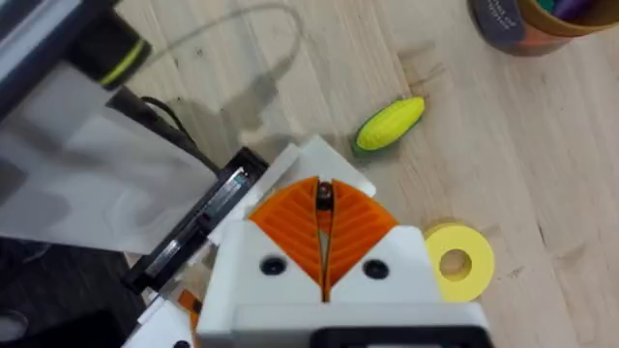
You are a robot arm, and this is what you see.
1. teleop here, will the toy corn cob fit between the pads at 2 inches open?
yes
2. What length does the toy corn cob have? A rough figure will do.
3 inches
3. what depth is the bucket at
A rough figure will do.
12 inches
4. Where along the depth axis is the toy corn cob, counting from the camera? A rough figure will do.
14 inches
